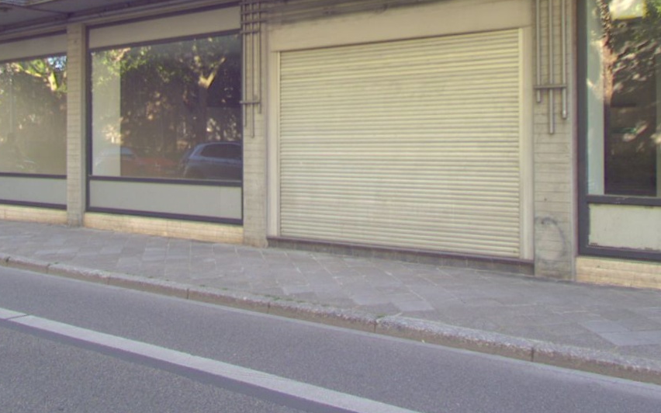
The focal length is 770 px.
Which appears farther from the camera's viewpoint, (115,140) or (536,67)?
(115,140)

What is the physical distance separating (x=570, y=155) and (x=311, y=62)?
344cm

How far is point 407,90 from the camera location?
9.25 metres

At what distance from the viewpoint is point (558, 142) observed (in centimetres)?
820

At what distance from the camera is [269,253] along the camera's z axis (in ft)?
33.1

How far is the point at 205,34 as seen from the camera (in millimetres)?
10977

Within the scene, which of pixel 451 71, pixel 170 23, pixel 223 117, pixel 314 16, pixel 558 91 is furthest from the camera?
pixel 223 117

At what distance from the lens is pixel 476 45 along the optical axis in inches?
344

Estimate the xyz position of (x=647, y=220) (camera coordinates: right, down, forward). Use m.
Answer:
(2.99, 0.10, 7.93)

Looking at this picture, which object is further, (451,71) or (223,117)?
(223,117)

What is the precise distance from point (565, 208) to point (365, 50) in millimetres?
2932

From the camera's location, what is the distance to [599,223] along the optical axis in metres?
8.19

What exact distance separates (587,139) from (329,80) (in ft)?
10.4

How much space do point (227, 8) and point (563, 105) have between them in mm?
4891

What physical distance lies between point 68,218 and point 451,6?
24.5 ft

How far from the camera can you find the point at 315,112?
9976 millimetres

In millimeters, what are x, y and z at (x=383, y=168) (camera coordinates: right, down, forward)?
(623, -453, 9467)

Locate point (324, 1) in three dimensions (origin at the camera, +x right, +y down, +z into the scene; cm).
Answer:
(-8, -253, 976)

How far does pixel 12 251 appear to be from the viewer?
1054 cm

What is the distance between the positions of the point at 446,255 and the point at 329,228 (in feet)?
5.43

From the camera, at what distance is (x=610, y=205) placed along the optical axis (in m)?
8.10

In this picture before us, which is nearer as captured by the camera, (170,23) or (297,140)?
(297,140)

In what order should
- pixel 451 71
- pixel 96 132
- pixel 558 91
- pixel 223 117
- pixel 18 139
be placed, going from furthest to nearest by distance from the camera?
pixel 223 117, pixel 18 139, pixel 96 132, pixel 451 71, pixel 558 91
